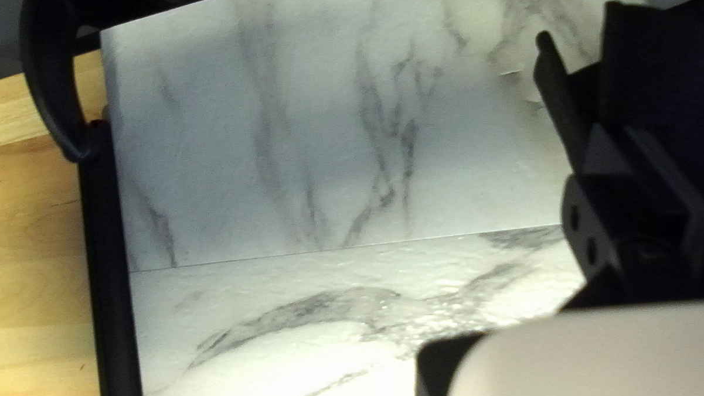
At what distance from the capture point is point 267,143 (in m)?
0.358

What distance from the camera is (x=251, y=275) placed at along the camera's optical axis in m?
0.366

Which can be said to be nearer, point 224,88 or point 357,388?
point 357,388

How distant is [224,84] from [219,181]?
5.7 centimetres

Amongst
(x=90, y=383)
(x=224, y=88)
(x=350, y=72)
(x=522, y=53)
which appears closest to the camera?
(x=522, y=53)

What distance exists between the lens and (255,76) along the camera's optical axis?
14.16 inches

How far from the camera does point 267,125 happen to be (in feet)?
1.172

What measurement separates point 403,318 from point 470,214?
0.212 ft

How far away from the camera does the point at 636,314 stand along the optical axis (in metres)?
0.077

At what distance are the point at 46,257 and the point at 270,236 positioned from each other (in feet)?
0.629

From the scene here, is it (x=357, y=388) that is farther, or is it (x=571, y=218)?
(x=357, y=388)

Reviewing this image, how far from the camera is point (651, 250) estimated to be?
109 mm

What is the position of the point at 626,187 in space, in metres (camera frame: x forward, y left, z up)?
(0.129, -0.057, 0.002)

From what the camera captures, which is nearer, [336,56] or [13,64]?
[336,56]

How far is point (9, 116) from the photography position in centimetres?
46.3

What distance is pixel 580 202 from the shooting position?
13.6cm

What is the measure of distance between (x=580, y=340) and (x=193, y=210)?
33.2cm

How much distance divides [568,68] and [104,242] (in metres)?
0.295

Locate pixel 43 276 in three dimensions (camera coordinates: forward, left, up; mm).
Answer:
(452, 216, -55)

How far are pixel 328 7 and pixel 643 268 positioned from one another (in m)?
0.266

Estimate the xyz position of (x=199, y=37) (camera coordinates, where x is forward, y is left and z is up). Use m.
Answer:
(0.375, 0.090, 0.096)

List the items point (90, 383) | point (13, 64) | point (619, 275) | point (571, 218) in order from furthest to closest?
point (13, 64)
point (90, 383)
point (571, 218)
point (619, 275)

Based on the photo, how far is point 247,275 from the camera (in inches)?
14.46
